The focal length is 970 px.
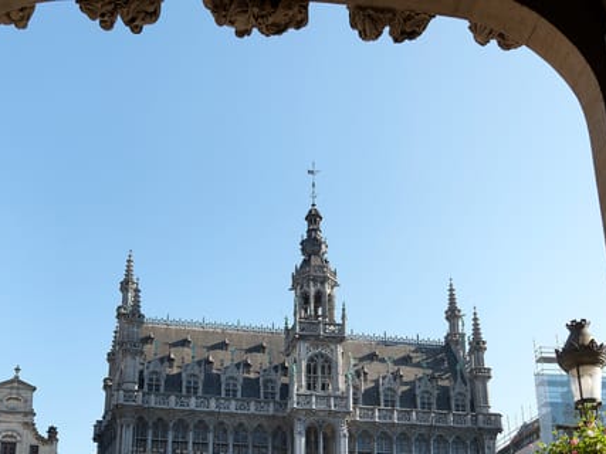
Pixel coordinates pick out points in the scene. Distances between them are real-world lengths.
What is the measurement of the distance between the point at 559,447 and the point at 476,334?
48322 millimetres

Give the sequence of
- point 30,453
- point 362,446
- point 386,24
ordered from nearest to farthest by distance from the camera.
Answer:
point 386,24 < point 30,453 < point 362,446

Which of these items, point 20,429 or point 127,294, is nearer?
point 20,429

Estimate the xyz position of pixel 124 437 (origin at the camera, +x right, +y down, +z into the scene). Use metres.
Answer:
(-9.34, 11.00, 50.36)

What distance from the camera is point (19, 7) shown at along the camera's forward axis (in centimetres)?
605

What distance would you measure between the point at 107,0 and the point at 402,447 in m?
51.0

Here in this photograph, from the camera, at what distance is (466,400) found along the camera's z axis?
57.6 meters

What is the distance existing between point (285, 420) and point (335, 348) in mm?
4846

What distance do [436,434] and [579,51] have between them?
5096 cm

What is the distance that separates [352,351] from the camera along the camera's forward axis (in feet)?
197

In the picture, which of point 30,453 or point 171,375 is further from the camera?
point 171,375

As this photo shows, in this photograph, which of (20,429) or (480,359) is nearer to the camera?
(20,429)

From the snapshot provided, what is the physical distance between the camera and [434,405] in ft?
188

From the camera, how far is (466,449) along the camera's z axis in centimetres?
5524

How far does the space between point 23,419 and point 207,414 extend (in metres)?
10.3

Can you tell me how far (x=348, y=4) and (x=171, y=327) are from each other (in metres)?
53.5

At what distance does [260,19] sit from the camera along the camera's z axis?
19.9 feet

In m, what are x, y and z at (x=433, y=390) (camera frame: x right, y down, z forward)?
(7.69, 9.69, 57.95)

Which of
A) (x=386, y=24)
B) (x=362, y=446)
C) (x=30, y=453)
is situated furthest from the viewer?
(x=362, y=446)

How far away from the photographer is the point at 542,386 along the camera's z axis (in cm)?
5638

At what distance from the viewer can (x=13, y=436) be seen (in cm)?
4572

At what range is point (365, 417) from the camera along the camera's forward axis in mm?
54159

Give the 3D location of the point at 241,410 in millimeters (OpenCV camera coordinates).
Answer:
(-3340, 10022, 52929)
